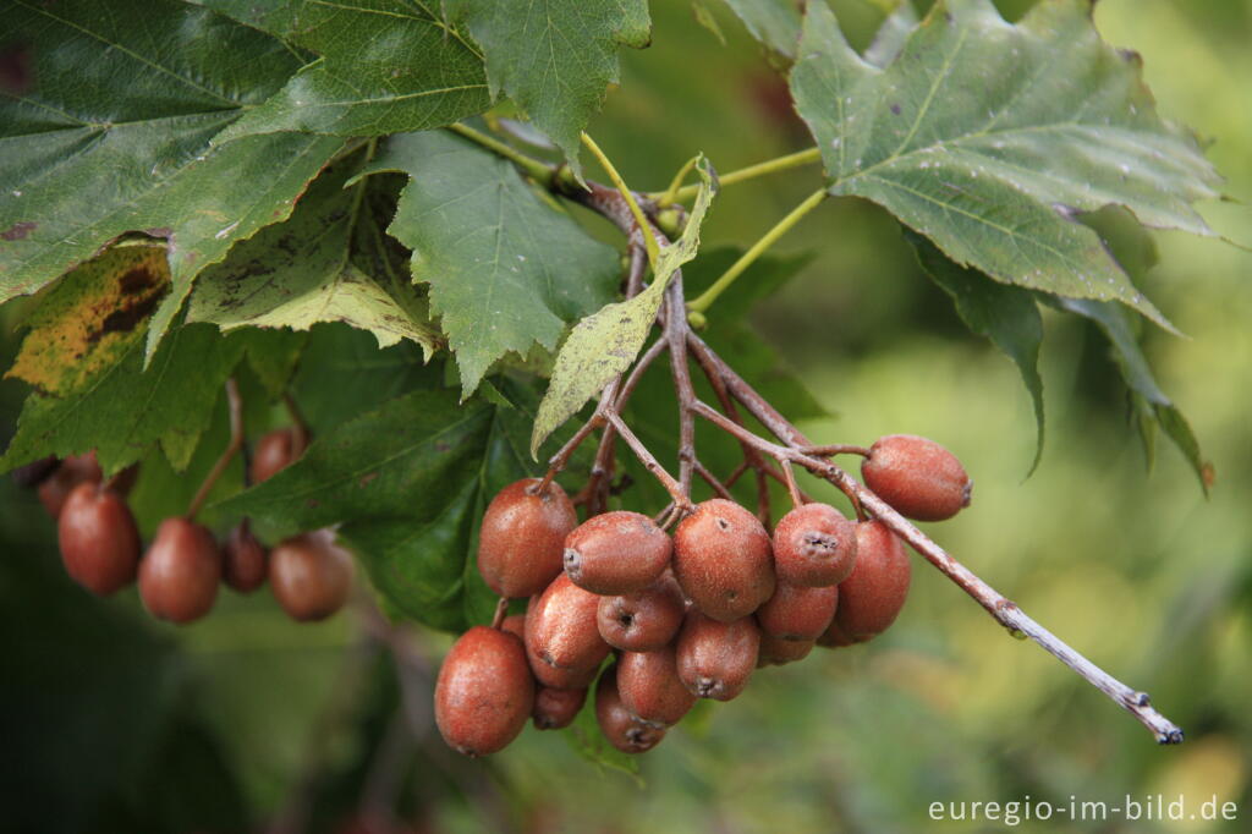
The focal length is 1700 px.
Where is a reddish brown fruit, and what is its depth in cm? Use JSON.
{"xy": [483, 691], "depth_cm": 17.6}
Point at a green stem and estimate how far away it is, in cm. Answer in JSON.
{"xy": [747, 173], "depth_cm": 21.1}
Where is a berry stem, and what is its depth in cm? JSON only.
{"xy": [225, 454], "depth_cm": 22.5}
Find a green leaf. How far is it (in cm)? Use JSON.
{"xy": [405, 498], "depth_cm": 19.6}
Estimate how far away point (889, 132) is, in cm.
20.7
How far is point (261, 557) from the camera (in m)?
0.23
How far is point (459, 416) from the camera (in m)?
0.19
